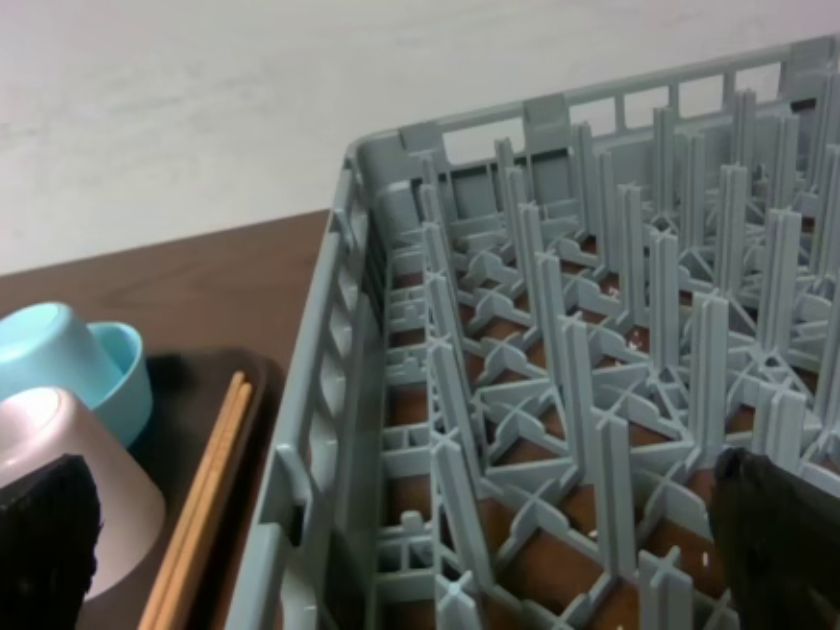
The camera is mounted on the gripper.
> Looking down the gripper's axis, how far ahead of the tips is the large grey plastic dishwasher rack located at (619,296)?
269 mm from the fingertips.
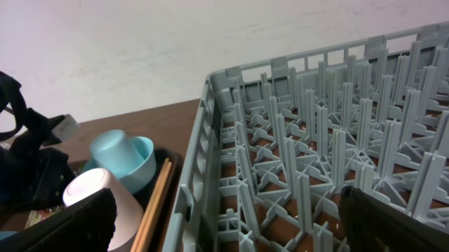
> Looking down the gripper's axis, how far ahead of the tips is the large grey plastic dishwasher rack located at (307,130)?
267 mm from the fingertips.
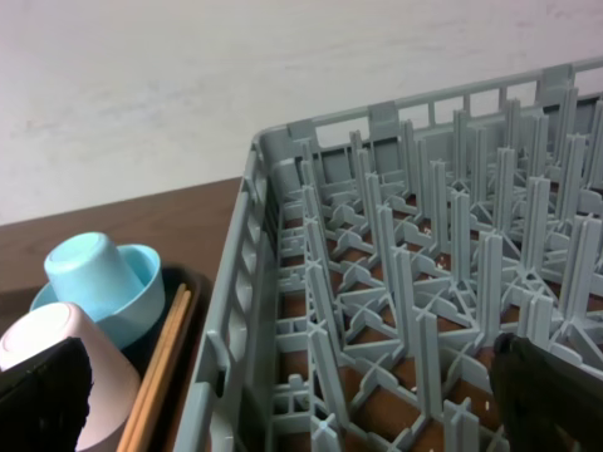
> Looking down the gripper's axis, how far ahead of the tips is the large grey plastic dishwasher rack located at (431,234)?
273 mm from the fingertips.
